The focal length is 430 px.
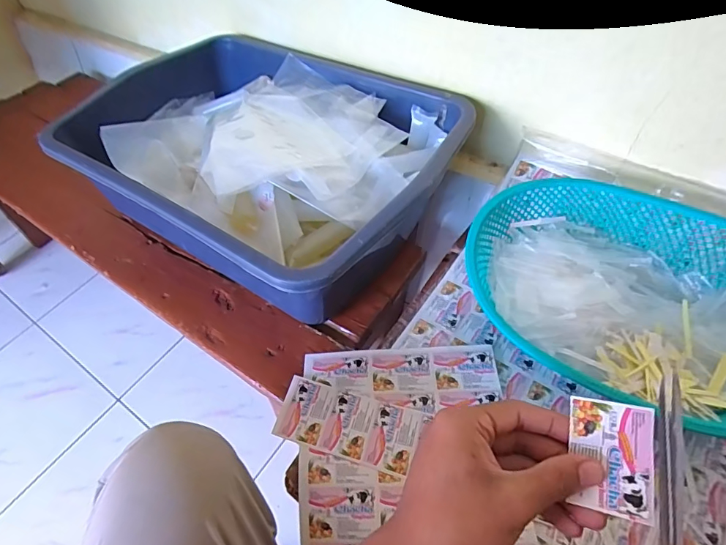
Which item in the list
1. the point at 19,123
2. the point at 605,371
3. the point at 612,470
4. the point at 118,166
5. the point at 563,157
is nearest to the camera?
the point at 612,470

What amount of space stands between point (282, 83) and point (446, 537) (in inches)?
25.58

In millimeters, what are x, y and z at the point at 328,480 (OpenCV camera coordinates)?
(-34, 197, 411)

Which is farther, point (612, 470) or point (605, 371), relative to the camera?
point (605, 371)

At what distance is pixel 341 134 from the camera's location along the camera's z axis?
0.580 metres

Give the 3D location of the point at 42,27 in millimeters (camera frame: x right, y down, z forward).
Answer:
(-799, -611, 1019)

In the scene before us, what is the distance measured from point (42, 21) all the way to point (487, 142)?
1.131 m

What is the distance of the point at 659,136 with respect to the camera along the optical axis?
1.656ft

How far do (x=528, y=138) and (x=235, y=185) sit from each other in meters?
0.380

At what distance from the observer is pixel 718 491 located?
1.331ft

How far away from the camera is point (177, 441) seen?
0.325 metres

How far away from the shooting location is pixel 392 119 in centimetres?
59.9

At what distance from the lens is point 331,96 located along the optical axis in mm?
627

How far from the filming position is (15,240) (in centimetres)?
105.7

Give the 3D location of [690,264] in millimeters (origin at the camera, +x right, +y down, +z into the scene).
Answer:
(341, -8, 488)

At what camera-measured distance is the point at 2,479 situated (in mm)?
682

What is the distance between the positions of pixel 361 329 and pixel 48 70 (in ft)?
3.810

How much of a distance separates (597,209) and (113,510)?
0.541 meters

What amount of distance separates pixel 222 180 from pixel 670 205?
1.587ft

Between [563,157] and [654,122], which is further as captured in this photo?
[563,157]

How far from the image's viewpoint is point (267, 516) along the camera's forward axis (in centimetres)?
34.2

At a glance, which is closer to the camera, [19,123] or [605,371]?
[605,371]

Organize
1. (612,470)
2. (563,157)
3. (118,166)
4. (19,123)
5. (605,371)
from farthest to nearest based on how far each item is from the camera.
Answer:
1. (19,123)
2. (563,157)
3. (118,166)
4. (605,371)
5. (612,470)
